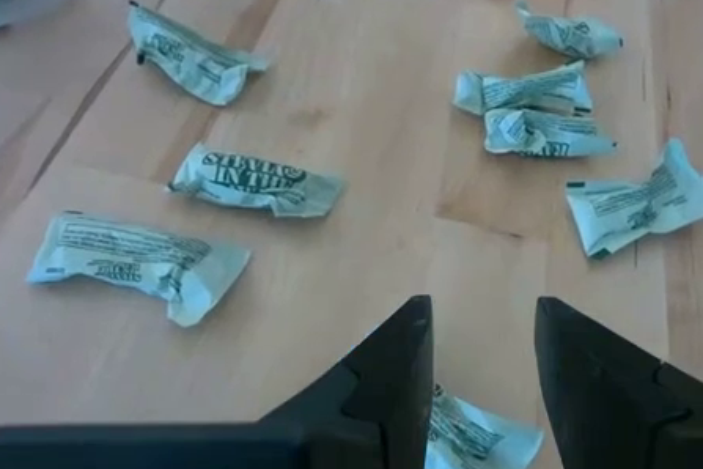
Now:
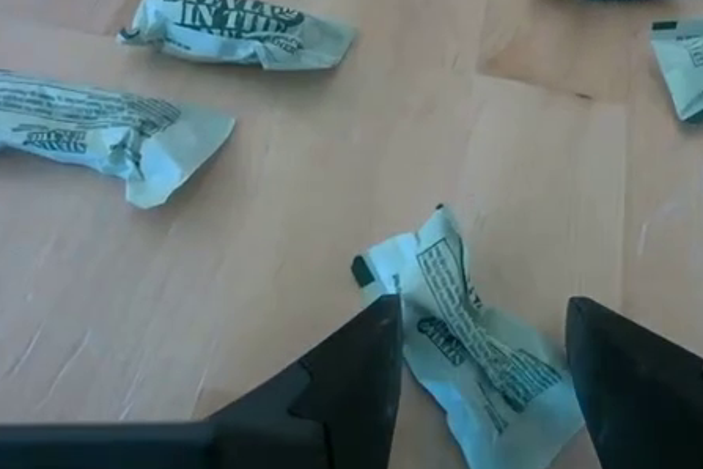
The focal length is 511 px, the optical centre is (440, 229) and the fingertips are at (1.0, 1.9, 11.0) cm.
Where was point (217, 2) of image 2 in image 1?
[243, 165]
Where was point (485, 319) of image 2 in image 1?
[440, 405]
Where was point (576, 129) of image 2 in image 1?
[509, 261]
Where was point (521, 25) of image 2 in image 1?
[469, 178]
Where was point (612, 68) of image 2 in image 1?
[538, 213]
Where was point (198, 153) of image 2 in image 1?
[224, 280]
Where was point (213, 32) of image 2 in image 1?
[238, 188]
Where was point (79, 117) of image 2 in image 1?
[135, 252]
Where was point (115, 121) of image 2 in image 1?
[164, 258]
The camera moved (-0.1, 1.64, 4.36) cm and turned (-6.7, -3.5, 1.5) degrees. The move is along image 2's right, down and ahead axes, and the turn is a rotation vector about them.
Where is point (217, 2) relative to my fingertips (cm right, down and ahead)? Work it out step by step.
Match in image 1: (243, 165)
Lens distortion: small
Corrected for the turn = (243, 165) rotated by (6.7, 3.5, -1.5) degrees = (272, 110)
Parallax in y = 110 - 2 = 108 px
Pixels from centre = 110 - 229 = -119 px
Depth = (focal length * move down - pixels from centre * move ahead) / parallax = (511 * 1.64 - (-119) * 4.36) / 108 = (838.04 - (-518.84)) / 108 = 1356.88 / 108 = 12.6 cm
Right of the camera = (x - centre x) * depth / focal length = (217 - 440) * 12.6 / 511 = -5.5 cm
Down from the camera = (y - centre y) * depth / focal length = (2 - 229) * 12.6 / 511 = -5.6 cm
From the fingertips = (right, down, depth) - fingertips = (-5.5, -5.6, 12.6) - (1.0, 1.9, 11.0) = (-6.5, -7.5, 1.6) cm
Is that point where the fingertips would close? no
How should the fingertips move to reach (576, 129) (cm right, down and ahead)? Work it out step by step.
Match in image 1: (509, 261)
Lens distortion: small
Corrected for the turn = (509, 261) rotated by (6.7, 3.5, -1.5) degrees = (541, 199)
Parallax in y = 199 - 129 = 70 px
Pixels from centre = 199 - 229 = -30 px
Depth = (focal length * move down - pixels from centre * move ahead) / parallax = (511 * 1.64 - (-30) * 4.36) / 70 = (838.04 - (-130.8)) / 70 = 968.84 / 70 = 13.8 cm
Right of the camera = (x - centre x) * depth / focal length = (576 - 440) * 13.8 / 511 = 3.7 cm
Down from the camera = (y - centre y) * depth / focal length = (129 - 229) * 13.8 / 511 = -2.7 cm
From the fingertips = (right, down, depth) - fingertips = (3.7, -2.7, 13.8) - (1.0, 1.9, 11.0) = (2.7, -4.6, 2.8) cm
Is that point where the fingertips would close? no
